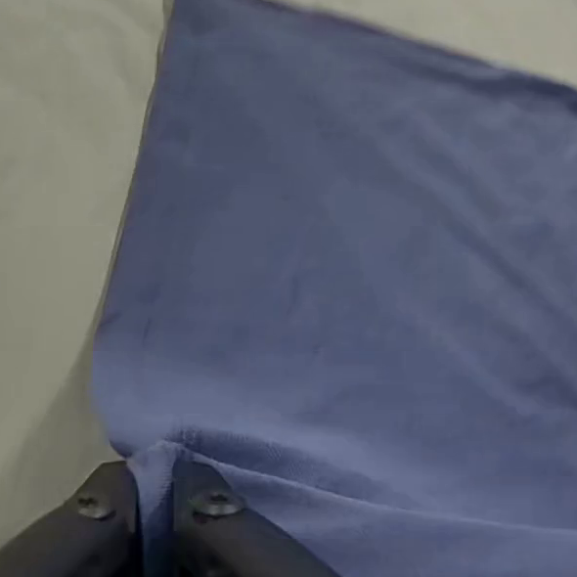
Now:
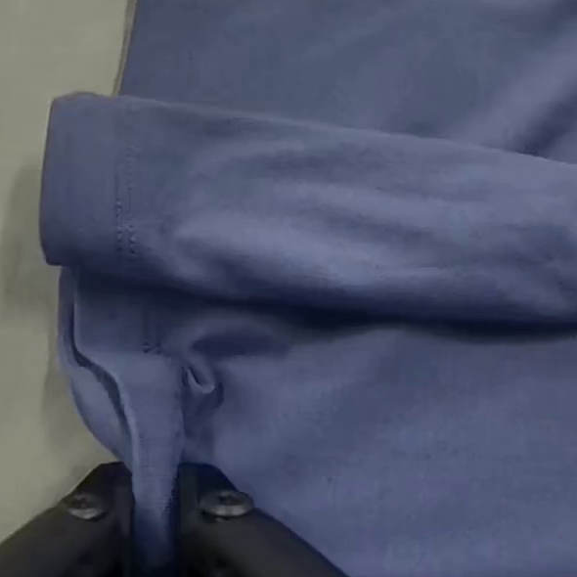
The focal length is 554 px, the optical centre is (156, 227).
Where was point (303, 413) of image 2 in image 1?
hidden
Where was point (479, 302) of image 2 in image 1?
[350, 486]
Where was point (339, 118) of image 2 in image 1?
[262, 343]
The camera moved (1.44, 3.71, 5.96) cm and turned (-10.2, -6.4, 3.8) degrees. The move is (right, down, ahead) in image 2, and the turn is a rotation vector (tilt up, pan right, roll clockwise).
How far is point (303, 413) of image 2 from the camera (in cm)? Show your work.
In image 1: hidden, so can't triangulate
Estimated depth ≈ 11.7 cm
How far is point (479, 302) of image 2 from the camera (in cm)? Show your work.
In image 1: (350, 486)
Lens distortion: too large to triangulate
Estimated depth ≈ 12.4 cm
